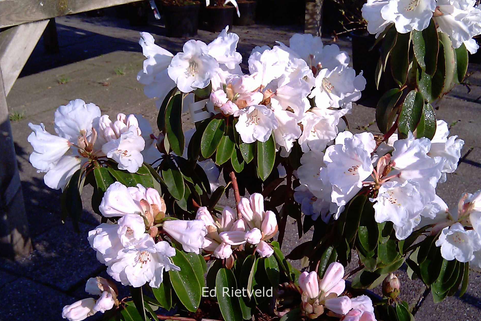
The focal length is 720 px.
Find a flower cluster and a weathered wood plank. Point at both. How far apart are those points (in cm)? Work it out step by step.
Flower cluster: pixel (267, 90), depth ≈ 86.6 cm
Weathered wood plank: pixel (17, 49), depth ≈ 139.7 cm
Offset in the image plane ≈ 49.4 cm
Depth offset = 139.7 − 86.6 = 53.1 cm
Distance = √(offset in the image plane² + depth offset²) = √(49.4² + 53.1²) = 72.5 cm
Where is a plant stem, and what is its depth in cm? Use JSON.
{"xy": [192, 319], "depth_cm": 102.3}
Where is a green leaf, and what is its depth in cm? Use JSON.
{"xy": [174, 124], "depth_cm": 88.3}
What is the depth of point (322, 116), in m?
0.901
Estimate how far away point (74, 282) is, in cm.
142.9
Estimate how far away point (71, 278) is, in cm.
144.4
